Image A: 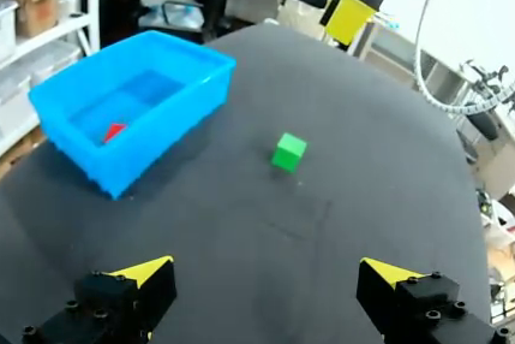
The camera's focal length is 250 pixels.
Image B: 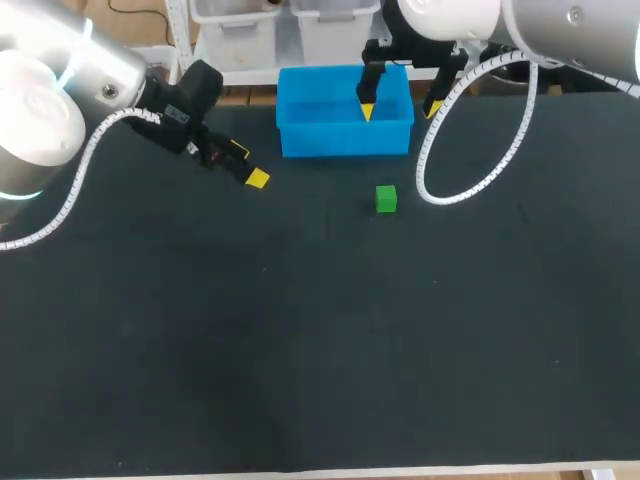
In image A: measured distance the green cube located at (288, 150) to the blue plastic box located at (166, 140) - 0.14 metres
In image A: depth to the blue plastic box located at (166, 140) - 0.27 metres
